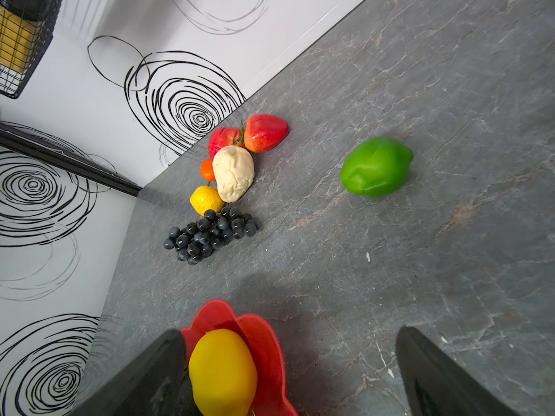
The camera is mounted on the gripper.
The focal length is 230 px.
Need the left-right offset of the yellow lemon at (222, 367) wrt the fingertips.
Measured left/right from the fingertips, the yellow lemon at (222, 367) sits 2.7 in left.
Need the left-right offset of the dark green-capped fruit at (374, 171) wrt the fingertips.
Measured left/right from the fingertips, the dark green-capped fruit at (374, 171) sits 2.9 in right.
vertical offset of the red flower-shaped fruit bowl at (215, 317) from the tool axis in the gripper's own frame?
In the gripper's own frame, the vertical correction needed to align with the red flower-shaped fruit bowl at (215, 317) is 5.7 in down.
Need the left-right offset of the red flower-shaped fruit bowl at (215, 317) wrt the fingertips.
Measured left/right from the fingertips, the red flower-shaped fruit bowl at (215, 317) sits 3.6 in left.
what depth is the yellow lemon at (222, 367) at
Measured from the camera, the yellow lemon at (222, 367) is 8.9 in away.
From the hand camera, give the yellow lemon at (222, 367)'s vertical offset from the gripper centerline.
In the end effector frame, the vertical misalignment between the approach axis and the yellow lemon at (222, 367) is 5.7 in down.
